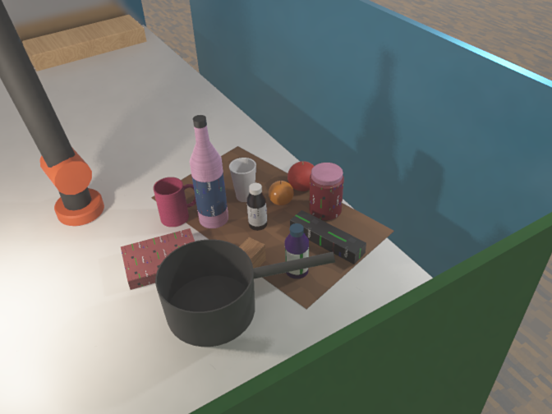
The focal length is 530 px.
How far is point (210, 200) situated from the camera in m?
1.287

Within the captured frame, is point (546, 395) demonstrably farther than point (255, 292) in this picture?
Yes

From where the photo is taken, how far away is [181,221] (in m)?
1.354

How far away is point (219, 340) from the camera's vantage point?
1073mm

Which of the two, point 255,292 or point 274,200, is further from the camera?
point 274,200

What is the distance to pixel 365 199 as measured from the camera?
178.1 cm

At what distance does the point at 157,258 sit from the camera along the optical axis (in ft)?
4.047

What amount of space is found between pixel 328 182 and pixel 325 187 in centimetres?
1.6

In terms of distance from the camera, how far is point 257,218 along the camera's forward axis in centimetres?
130.7

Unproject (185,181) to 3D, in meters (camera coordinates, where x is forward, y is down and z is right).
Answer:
(1.499, -0.073, -0.257)

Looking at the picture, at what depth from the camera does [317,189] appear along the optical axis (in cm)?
129.2

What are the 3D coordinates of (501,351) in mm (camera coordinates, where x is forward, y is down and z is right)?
(1067, 286, 448)

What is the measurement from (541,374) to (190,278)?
4.354 feet

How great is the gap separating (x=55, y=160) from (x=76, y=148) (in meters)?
0.407

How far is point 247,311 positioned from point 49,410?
0.415 m

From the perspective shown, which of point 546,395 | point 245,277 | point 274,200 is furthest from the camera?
point 546,395

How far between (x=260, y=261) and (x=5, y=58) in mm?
693

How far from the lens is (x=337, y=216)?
4.439ft

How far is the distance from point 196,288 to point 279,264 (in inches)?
9.04

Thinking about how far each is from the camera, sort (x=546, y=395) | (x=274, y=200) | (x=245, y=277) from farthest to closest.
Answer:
(x=546, y=395)
(x=274, y=200)
(x=245, y=277)

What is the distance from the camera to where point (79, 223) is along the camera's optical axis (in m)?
1.363

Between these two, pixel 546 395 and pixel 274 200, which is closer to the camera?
pixel 274 200

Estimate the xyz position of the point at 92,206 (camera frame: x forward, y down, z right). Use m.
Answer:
(1.375, -0.001, -0.479)
